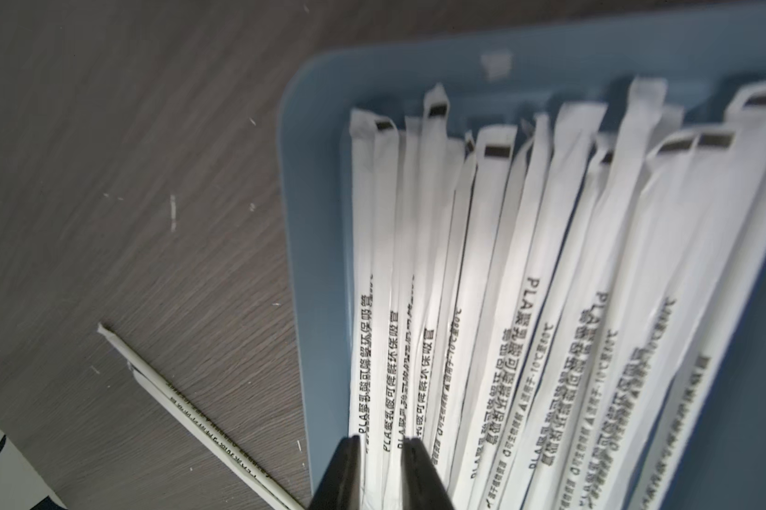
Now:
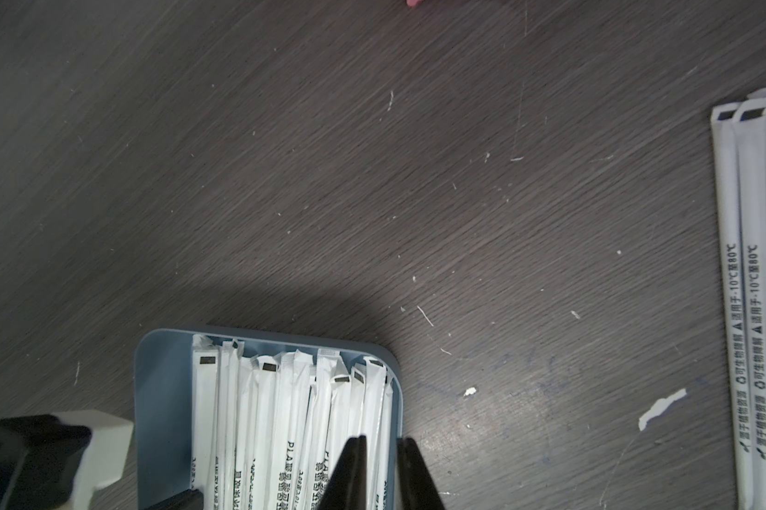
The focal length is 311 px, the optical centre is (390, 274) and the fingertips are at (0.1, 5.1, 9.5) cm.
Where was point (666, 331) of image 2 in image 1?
out of view
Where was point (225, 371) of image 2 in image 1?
[413, 167]
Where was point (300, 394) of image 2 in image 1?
[563, 191]
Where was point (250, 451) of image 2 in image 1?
[451, 298]
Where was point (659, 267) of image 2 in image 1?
out of view
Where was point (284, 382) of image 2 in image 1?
[530, 174]
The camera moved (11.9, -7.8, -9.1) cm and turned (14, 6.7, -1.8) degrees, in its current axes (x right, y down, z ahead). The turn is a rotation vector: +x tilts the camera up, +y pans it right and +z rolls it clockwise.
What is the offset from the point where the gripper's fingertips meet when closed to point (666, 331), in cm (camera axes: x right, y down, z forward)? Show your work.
In image 1: out of view, so can't triangulate
Depth ≈ 18.4 cm
Right of the camera ≈ 16.4 cm
Down from the camera ≈ 3.2 cm
Offset = (right, down, depth) − fingertips = (16.4, 3.2, 18.4) − (0.1, 5.1, 9.5) = (16.3, -1.9, 8.9) cm
Between the fingers? no
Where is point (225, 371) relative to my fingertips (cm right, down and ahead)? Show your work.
In image 1: (413, 167)
Lens distortion: small
Without the rotation = (413, 167) rotated by (-14, -6.7, 1.8) degrees = (378, 247)
Shift in x = 378 − 225 = 153 px
Pixels from centre = 378 − 390 = -12 px
Depth = (focal length × move right − pixels from centre × move ahead) / shift = (311 × 11.9 − (-12) × (-9.1)) / 153 = (3700.9 − 109.2) / 153 = 3591.7 / 153 = 23.5 cm
Right of the camera ≈ -12.4 cm
Down from the camera ≈ 6.9 cm
Offset = (right, down, depth) − fingertips = (-12.4, 6.9, 23.5) − (0.1, 5.1, 9.5) = (-12.5, 1.8, 14.0) cm
Between the fingers? no
